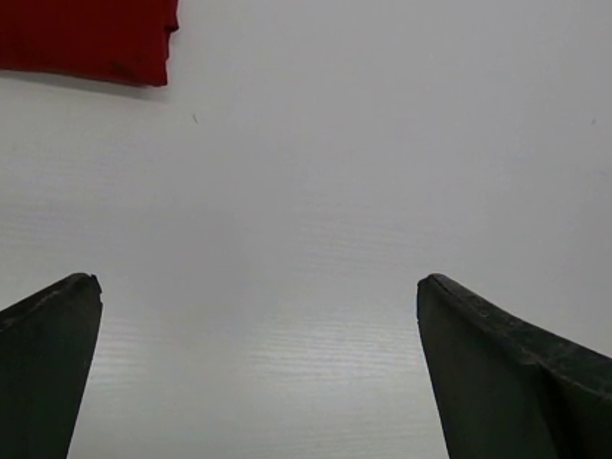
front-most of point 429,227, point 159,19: Point 159,19
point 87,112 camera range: 36.4 centimetres
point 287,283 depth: 37.7 centimetres
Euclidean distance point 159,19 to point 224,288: 18.4 centimetres
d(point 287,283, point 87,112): 17.2 centimetres
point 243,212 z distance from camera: 38.1 centimetres
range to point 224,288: 36.1 centimetres
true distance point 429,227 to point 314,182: 9.4 centimetres
